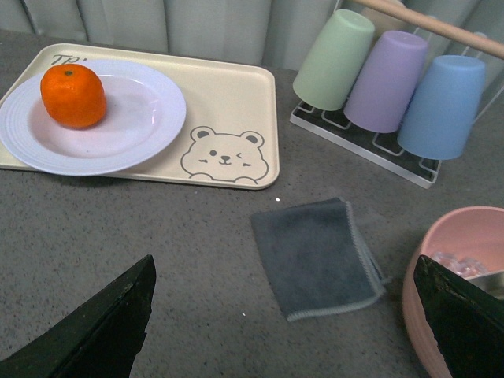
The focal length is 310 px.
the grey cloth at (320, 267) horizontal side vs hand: Right
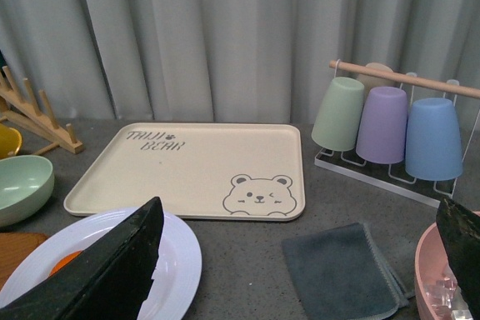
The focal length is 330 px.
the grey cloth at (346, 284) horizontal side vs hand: Right
